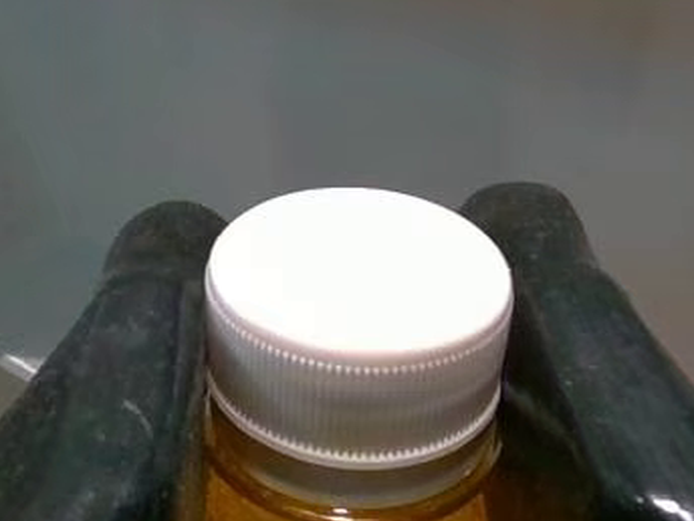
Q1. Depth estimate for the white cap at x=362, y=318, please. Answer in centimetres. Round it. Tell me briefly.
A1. I'd say 7 centimetres.

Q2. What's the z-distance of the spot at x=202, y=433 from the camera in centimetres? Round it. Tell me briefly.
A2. The depth is 7 centimetres.

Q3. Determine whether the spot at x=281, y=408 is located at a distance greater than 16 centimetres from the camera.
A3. nope

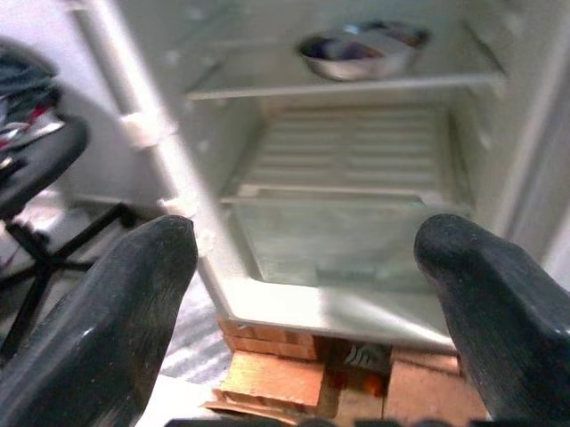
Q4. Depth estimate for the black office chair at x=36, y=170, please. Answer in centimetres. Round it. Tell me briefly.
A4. I'd say 82 centimetres.

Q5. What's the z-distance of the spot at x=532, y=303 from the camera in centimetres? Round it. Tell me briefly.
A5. The depth is 6 centimetres.

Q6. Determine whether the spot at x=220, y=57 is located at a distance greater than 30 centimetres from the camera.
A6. yep

